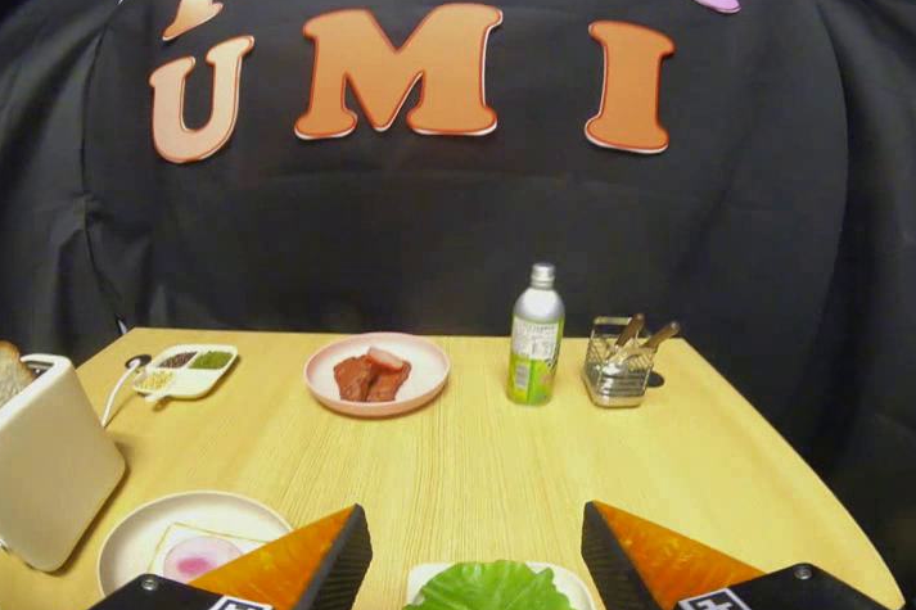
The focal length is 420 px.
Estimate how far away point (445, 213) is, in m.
0.729
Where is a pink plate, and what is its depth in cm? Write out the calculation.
Pixel: (432, 366)
Edge pixels: (305, 374), (447, 374)
Size in the image = 447 − 305 = 142 px
Physical size ≈ 20.8 cm
Distance from the camera = focal length × physical size ÷ size in the image = 420 × 20.8 ÷ 142 = 61.5 cm
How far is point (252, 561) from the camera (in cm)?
9.4
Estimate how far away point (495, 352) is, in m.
0.694
